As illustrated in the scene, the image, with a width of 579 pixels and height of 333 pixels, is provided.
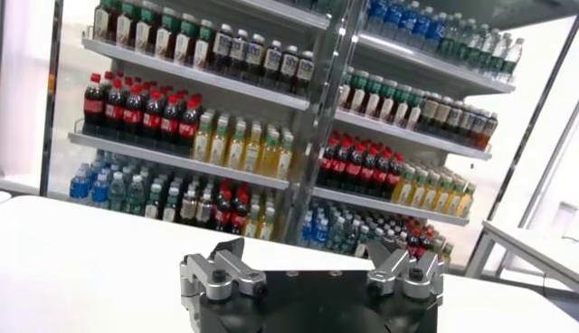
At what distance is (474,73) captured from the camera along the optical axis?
1.40 m

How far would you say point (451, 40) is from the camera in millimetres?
1372

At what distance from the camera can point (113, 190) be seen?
1.21 m

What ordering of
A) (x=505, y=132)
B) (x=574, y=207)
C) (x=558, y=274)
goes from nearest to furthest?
(x=558, y=274) < (x=574, y=207) < (x=505, y=132)

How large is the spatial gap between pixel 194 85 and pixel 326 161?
0.73 meters

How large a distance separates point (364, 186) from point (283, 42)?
789 mm

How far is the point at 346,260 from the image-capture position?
0.63m

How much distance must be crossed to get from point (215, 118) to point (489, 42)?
1.33 metres

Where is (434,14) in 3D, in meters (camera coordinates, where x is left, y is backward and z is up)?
(-0.661, -1.346, 0.711)

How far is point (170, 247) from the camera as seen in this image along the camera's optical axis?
0.50m

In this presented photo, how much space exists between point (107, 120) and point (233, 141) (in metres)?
0.49

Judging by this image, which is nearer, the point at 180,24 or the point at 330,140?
the point at 180,24

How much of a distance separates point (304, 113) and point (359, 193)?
46.5cm

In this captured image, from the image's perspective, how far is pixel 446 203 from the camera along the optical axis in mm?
1496

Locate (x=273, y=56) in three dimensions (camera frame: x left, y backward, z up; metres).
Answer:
(0.065, -1.228, 0.472)

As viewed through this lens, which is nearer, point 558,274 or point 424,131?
point 558,274

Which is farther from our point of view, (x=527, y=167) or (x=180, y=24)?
(x=527, y=167)

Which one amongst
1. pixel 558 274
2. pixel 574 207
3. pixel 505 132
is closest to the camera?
pixel 558 274

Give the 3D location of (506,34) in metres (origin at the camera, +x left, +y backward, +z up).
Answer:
(-1.032, -1.407, 0.649)

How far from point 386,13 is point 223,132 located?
886 mm

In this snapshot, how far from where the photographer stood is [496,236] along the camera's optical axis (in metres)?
1.31

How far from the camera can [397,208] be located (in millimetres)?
1428

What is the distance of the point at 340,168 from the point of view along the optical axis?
1.36 metres
